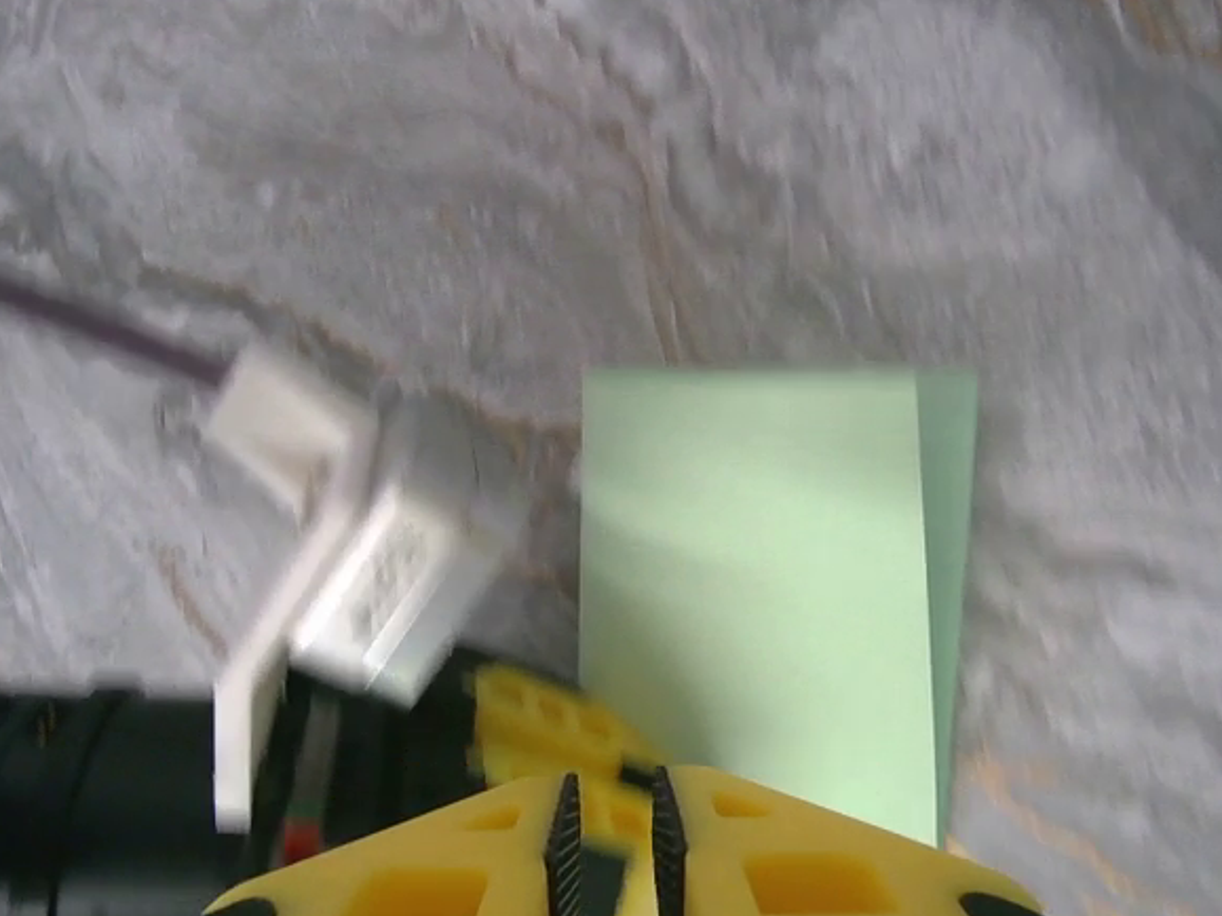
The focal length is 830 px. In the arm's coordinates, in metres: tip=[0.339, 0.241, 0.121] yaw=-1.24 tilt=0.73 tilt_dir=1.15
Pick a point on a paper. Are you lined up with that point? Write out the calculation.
Paper: pixel (765, 602)
Where the gripper would land if lowered straight down: (880, 664)
Offset right in the picture ≈ -0.027 m
Offset up in the picture ≈ 0.014 m
Picture right, in the arm's axes = (cos(yaw), sin(yaw)) = (cos(-1.24), sin(-1.24)) = (0.325, -0.946)
Picture up, in the arm's axes = (-sin(yaw), cos(yaw)) = (0.946, 0.325)
Move = offset right × picture right + offset up × picture up = -0.027 × (0.325, -0.946) + 0.014 × (0.946, 0.325) = (0.004, 0.030) m
Goal = tip + move = (0.339, 0.241) + (0.004, 0.030) = (0.343, 0.271) m
Distance to move = √(0.004² + 0.030²) = 0.030 m
Lined up (within 0.02 m)? 0.030 ≥ 0.02, so no
